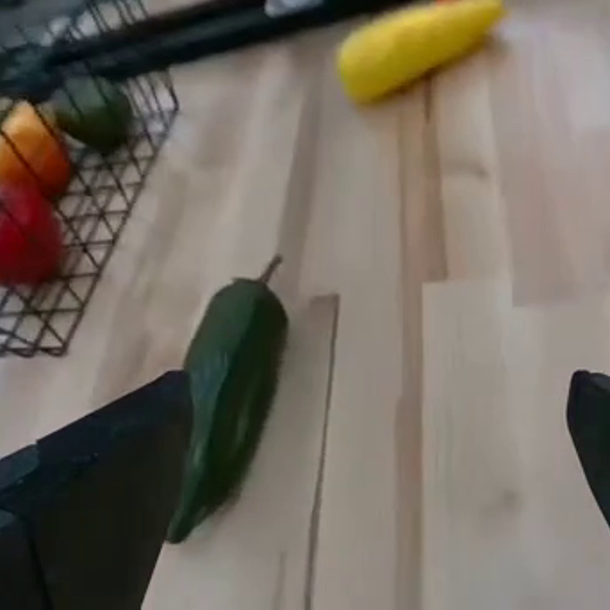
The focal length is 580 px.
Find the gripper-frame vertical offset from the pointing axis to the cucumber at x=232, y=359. The up/down move of the end effector in its own frame that lines it up with the cucumber at x=232, y=359 is 64 millimeters down.
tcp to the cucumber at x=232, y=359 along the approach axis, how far Approx. 144 millimeters.
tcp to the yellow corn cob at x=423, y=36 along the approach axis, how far Approx. 314 millimeters.
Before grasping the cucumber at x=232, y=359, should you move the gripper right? No
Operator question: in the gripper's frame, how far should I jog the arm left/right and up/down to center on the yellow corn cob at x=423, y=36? To center the yellow corn cob at x=423, y=36 on the tool axis, the gripper moves 49 millimeters right and 86 millimeters up.
